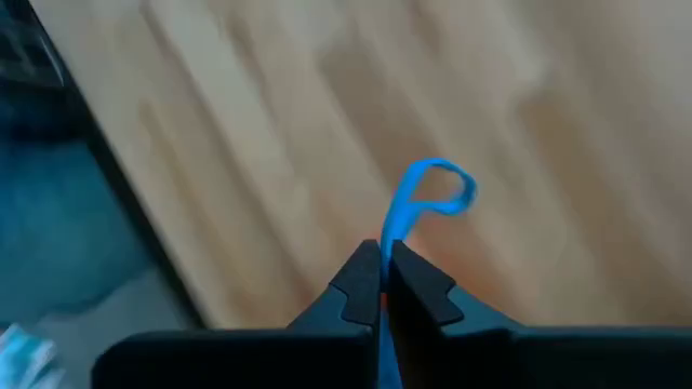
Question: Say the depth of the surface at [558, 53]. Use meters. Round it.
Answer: Approx. 0.23 m.

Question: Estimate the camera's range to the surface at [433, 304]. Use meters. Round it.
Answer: Approx. 0.07 m.

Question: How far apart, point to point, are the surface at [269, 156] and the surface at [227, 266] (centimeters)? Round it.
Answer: Approx. 9 cm.

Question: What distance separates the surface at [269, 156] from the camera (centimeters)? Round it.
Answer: Approx. 27 cm.

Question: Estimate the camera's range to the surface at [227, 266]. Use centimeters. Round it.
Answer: Approx. 28 cm.

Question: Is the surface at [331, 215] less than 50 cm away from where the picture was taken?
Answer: Yes.

